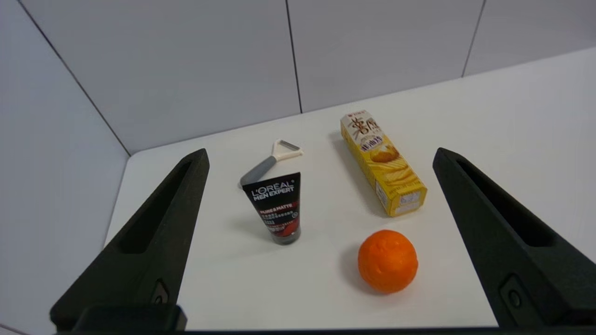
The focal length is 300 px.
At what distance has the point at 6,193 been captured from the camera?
36.0 centimetres

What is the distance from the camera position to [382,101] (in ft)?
2.283

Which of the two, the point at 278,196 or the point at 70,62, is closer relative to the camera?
the point at 278,196

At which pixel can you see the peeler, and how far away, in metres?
(270, 162), 0.587 metres

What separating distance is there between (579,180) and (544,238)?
55.9 cm

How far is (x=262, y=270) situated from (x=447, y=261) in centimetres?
26.3

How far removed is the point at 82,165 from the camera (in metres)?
0.510

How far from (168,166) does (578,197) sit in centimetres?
72.8

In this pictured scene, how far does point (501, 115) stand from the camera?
613mm

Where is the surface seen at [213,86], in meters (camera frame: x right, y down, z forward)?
(-0.180, -0.172, 0.606)

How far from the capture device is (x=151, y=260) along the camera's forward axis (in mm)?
71

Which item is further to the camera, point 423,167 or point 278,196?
point 423,167

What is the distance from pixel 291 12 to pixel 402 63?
0.278 metres

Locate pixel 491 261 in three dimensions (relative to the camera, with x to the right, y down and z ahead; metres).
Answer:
(0.055, 0.026, 0.086)

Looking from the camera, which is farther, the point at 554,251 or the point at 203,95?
the point at 203,95

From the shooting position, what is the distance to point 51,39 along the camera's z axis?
0.487 metres

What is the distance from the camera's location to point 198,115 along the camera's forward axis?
0.642 metres

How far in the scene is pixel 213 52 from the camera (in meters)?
0.559
